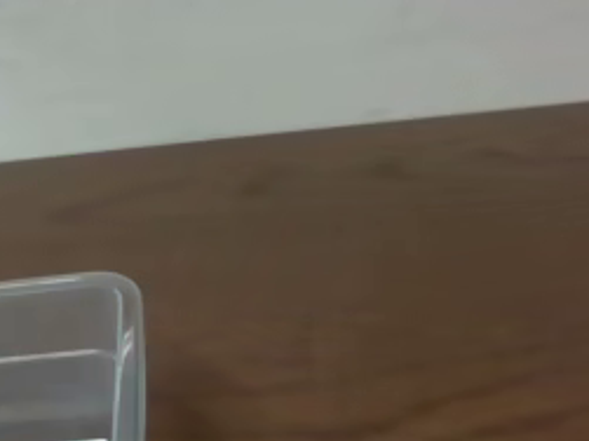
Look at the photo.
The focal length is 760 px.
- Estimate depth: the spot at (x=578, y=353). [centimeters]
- I'd estimate 37.9 cm.
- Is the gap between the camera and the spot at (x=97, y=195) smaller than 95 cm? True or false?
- true
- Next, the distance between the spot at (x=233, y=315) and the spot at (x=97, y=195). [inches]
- Just about 7.3 in.
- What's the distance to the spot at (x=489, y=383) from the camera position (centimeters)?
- 36.1 cm.
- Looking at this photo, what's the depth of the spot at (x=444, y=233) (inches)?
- About 18.8 in.
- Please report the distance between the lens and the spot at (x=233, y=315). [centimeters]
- Around 41.2 cm.
